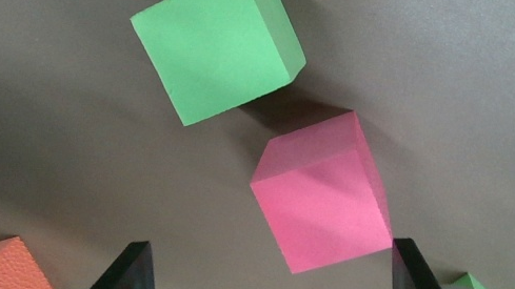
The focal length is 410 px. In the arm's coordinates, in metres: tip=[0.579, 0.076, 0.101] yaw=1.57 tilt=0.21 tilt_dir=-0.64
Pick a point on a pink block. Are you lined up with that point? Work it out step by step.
Pink block: pixel (317, 187)
Where the gripper would land: (288, 193)
Error right in the picture: about 0.014 m
Error up in the picture: about 0.004 m
Picture right, in the arm's axes = (cos(yaw), sin(yaw)) = (cos(1.57), sin(1.57)) = (0.001, 1.000)
Picture up, in the arm's axes = (-sin(yaw), cos(yaw)) = (-1.000, 0.001)
Move = error right * picture right + error up * picture up = 0.014 * (0.001, 1.000) + 0.004 * (-1.000, 0.001) = (-0.004, 0.014) m
Target = tip + move = (0.579, 0.076) + (-0.004, 0.014) = (0.575, 0.090) m
Distance to move = sqrt((-0.004)^2 + 0.014^2) = 0.015 m
Lined up (within 0.02 m)? 0.015 < 0.02, so yes
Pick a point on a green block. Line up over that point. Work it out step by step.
Green block: pixel (219, 40)
Where the gripper would land: (288, 193)
Error right in the picture: about -0.031 m
Error up in the picture: about 0.076 m
Picture right, in the arm's axes = (cos(yaw), sin(yaw)) = (cos(1.57), sin(1.57)) = (0.001, 1.000)
Picture up, in the arm's axes = (-sin(yaw), cos(yaw)) = (-1.000, 0.001)
Move = error right * picture right + error up * picture up = -0.031 * (0.001, 1.000) + 0.076 * (-1.000, 0.001) = (-0.076, -0.031) m
Target = tip + move = (0.579, 0.076) + (-0.076, -0.031) = (0.503, 0.045) m
Distance to move = sqrt((-0.076)^2 + (-0.031)^2) = 0.082 m
Already lined up (within 0.02 m)? 0.082 >= 0.02, so no
